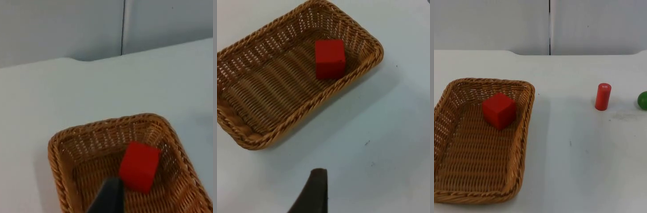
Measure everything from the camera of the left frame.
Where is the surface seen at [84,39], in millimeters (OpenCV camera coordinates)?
(-44, -138, 726)

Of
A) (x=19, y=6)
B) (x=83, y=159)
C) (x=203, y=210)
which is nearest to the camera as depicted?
(x=203, y=210)

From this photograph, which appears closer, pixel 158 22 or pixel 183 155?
pixel 183 155

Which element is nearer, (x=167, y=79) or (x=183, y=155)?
(x=183, y=155)

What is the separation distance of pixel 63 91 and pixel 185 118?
9.15 inches

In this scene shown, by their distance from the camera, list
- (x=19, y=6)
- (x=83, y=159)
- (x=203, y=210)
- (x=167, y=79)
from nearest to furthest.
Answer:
(x=203, y=210) → (x=83, y=159) → (x=19, y=6) → (x=167, y=79)

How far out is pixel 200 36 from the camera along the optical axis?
32.95 inches

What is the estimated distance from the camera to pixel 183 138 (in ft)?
1.971

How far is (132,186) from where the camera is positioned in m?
0.506

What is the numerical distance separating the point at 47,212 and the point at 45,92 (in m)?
0.241

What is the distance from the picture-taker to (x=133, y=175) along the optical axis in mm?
485

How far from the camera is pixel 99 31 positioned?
28.51 inches

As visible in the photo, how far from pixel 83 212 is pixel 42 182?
0.088 meters

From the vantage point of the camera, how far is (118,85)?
68.7cm

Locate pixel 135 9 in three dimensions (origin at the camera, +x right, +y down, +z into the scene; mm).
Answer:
(59, -197, 714)

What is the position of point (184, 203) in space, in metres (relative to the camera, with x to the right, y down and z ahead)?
(0.022, 0.028, 0.101)

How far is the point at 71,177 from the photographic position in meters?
0.524

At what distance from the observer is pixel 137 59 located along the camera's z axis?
74.4 centimetres

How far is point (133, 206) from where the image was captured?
1.637 feet

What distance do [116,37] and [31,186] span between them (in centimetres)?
36.9

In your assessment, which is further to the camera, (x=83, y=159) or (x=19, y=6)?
(x=19, y=6)

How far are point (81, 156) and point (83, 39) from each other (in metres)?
0.281

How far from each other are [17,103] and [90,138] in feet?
0.606
